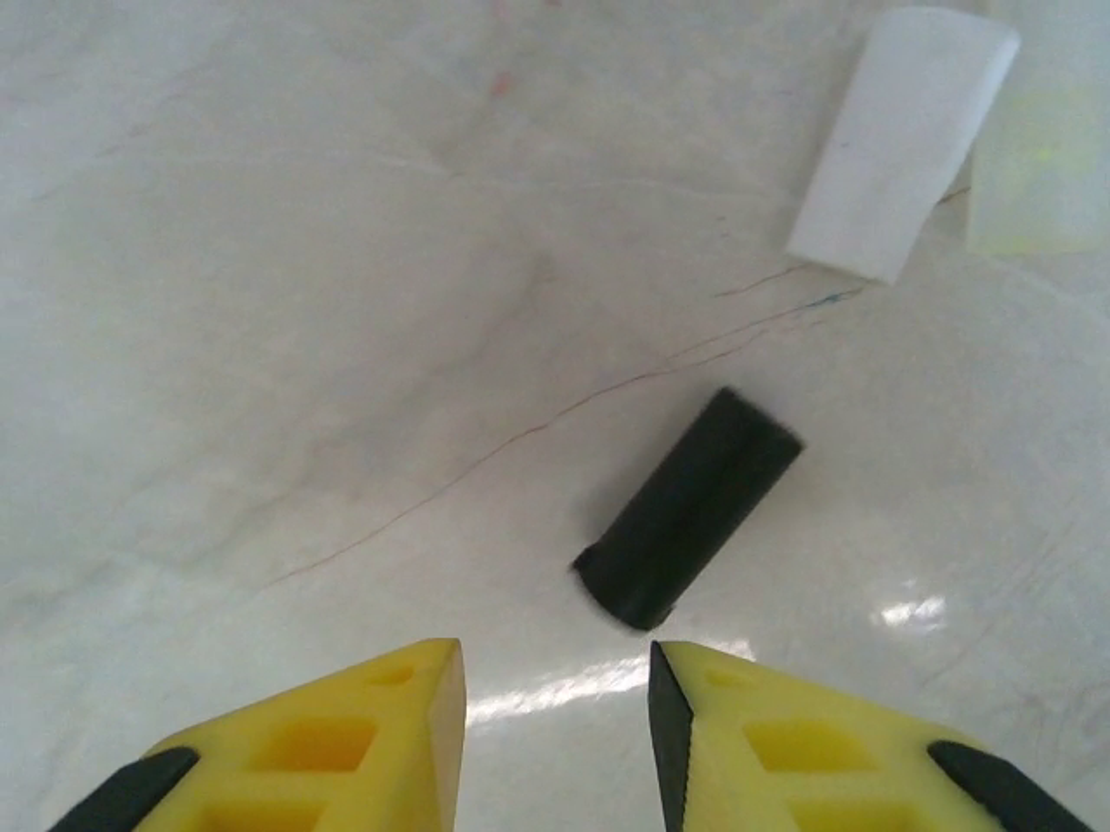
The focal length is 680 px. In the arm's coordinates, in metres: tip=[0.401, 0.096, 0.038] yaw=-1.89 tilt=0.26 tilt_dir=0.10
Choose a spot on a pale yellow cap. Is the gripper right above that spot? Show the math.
Pale yellow cap: at (1041, 165)
Going straight down, the gripper lands at: (573, 587)
Error right in the picture ≈ 0.065 m
Error up in the picture ≈ 0.068 m
Picture right, in the arm's axes = (cos(yaw), sin(yaw)) = (cos(-1.89), sin(-1.89)) = (-0.314, -0.949)
Picture up, in the arm's axes = (-sin(yaw), cos(yaw)) = (0.949, -0.314)
Move = error right × picture right + error up × picture up = 0.065 × (-0.314, -0.949) + 0.068 × (0.949, -0.314) = (0.044, -0.083) m
Target = tip + move = (0.401, 0.096) + (0.044, -0.083) = (0.445, 0.013) m
Distance to move = √(0.044² + (-0.083)²) = 0.094 m
Lined up (within 0.02 m)? 0.094 ≥ 0.02, so no
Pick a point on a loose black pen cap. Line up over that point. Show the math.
Loose black pen cap: at (692, 507)
Going straight down, the gripper lands at: (573, 587)
Error right in the picture ≈ 0.018 m
Error up in the picture ≈ 0.020 m
Picture right, in the arm's axes = (cos(yaw), sin(yaw)) = (cos(-1.89), sin(-1.89)) = (-0.314, -0.949)
Picture up, in the arm's axes = (-sin(yaw), cos(yaw)) = (0.949, -0.314)
Move = error right × picture right + error up × picture up = 0.018 × (-0.314, -0.949) + 0.020 × (0.949, -0.314) = (0.013, -0.023) m
Target = tip + move = (0.401, 0.096) + (0.013, -0.023) = (0.414, 0.073) m
Distance to move = √(0.013² + (-0.023)²) = 0.026 m
Lined up before moving (within 0.02 m)? 0.026 ≥ 0.02, so no
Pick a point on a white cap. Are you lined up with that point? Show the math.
White cap: at (902, 141)
Going straight down, the gripper lands at: (573, 587)
Error right in the picture ≈ 0.041 m
Error up in the picture ≈ 0.069 m
Picture right, in the arm's axes = (cos(yaw), sin(yaw)) = (cos(-1.89), sin(-1.89)) = (-0.314, -0.949)
Picture up, in the arm's axes = (-sin(yaw), cos(yaw)) = (0.949, -0.314)
Move = error right × picture right + error up × picture up = 0.041 × (-0.314, -0.949) + 0.069 × (0.949, -0.314) = (0.053, -0.061) m
Target = tip + move = (0.401, 0.096) + (0.053, -0.061) = (0.454, 0.035) m
Distance to move = √(0.053² + (-0.061)²) = 0.081 m
Lined up (within 0.02 m)? 0.081 ≥ 0.02, so no
